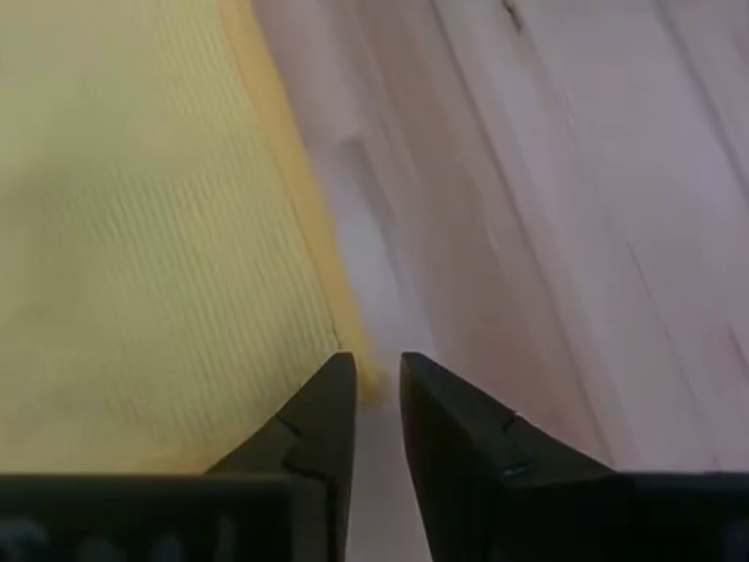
**Question:** Tell me the gap between the fingertips and the yellow towel near (92,305). (Unit: cm)
**Answer:** 6.3 centimeters.

